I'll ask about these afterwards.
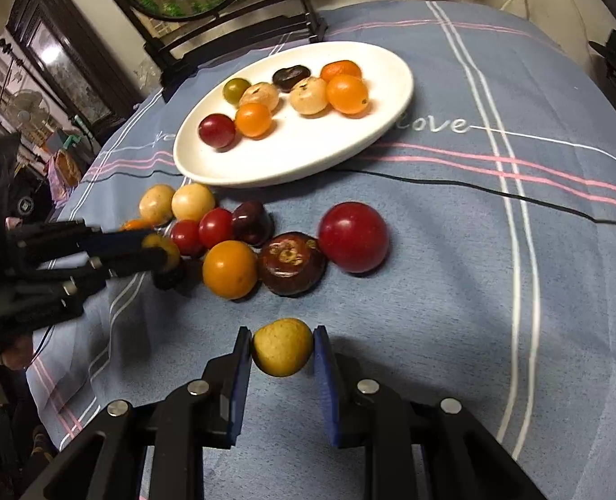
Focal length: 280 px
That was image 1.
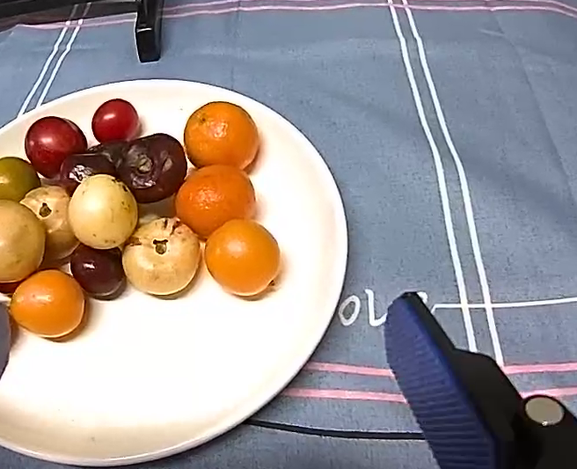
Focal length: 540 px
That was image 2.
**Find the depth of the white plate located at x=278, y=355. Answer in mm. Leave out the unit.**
255

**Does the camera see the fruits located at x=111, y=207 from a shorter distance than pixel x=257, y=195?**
yes

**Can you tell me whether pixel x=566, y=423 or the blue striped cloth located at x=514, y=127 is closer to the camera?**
pixel x=566, y=423

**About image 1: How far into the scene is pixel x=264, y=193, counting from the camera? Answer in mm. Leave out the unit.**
223

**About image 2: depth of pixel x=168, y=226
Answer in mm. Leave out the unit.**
276

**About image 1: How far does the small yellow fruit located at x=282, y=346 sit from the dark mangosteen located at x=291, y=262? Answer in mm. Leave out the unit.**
66

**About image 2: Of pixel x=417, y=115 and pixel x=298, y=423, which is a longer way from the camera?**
pixel x=417, y=115

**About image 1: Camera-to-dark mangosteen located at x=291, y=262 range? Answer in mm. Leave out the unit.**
162

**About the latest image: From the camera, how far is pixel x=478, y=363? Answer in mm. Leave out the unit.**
92

